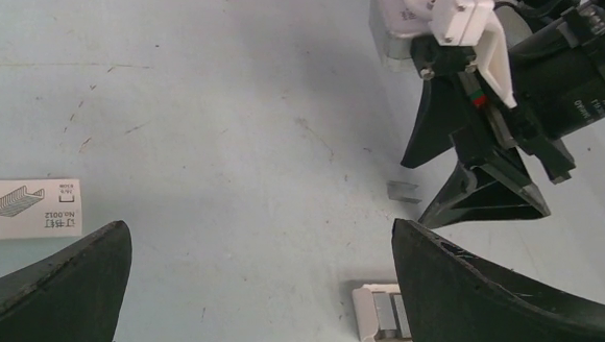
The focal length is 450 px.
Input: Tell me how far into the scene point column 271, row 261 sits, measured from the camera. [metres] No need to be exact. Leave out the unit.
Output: 0.27
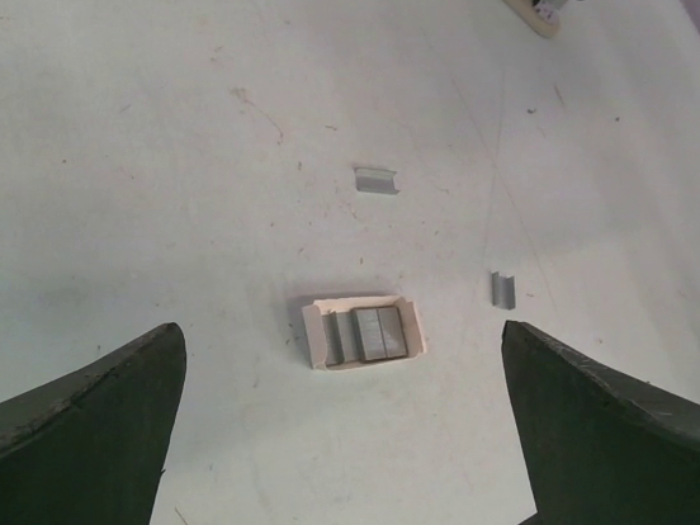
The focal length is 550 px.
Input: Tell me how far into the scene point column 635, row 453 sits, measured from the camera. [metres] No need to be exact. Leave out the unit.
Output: 0.08
